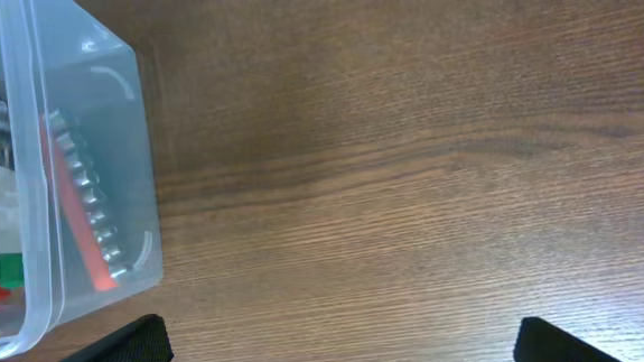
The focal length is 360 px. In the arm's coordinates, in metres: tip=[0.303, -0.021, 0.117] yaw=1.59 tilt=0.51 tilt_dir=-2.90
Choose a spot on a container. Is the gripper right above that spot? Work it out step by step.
Container: at (62, 77)
Going straight down, the gripper lands at: (364, 272)
Offset right in the picture ≈ -0.213 m
Offset up in the picture ≈ 0.131 m
Picture right, in the arm's axes = (cos(yaw), sin(yaw)) = (cos(1.59), sin(1.59)) = (-0.019, 1.000)
Picture up, in the arm's axes = (-sin(yaw), cos(yaw)) = (-1.000, -0.019)
Move = offset right × picture right + offset up × picture up = -0.213 × (-0.019, 1.000) + 0.131 × (-1.000, -0.019) = (-0.127, -0.215) m
New position = tip + move = (0.303, -0.021) + (-0.127, -0.215) = (0.176, -0.236) m
Length of the move = √((-0.127)² + (-0.215)²) = 0.250 m
Lined up (within 0.02 m)? 0.250 ≥ 0.02, so no
